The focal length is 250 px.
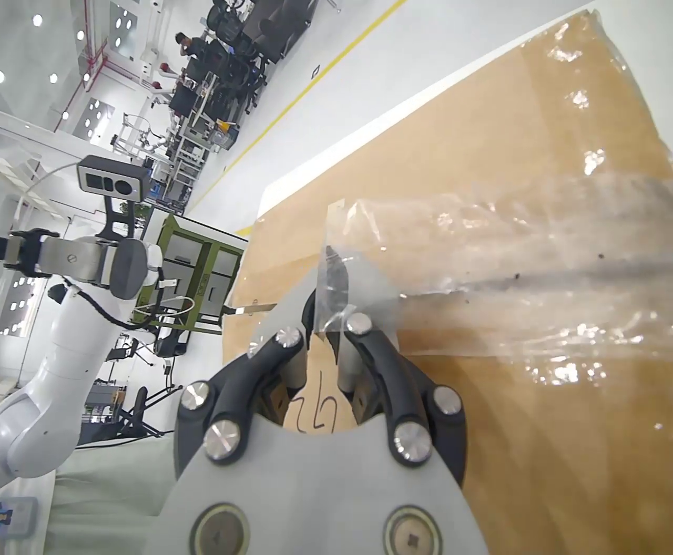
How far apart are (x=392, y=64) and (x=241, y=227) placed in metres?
2.007

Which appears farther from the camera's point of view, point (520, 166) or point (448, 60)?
point (448, 60)

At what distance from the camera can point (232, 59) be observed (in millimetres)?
3261

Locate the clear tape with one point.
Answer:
(473, 261)

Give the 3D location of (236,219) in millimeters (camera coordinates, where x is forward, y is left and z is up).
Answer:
(2916, 1060, 573)

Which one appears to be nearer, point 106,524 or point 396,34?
point 106,524

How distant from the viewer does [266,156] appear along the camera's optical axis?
271.1 centimetres

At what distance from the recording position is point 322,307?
0.324 ft

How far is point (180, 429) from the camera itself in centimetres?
6.2

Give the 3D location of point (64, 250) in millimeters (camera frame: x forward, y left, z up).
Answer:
(244, 269, 20)

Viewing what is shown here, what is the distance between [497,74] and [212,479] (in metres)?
0.211

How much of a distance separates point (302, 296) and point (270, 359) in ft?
0.104

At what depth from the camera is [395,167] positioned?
168mm

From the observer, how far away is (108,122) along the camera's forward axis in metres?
4.880

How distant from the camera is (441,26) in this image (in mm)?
1260

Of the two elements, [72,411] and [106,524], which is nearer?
[72,411]

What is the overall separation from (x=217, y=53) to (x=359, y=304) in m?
4.488

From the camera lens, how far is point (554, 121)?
0.104 metres
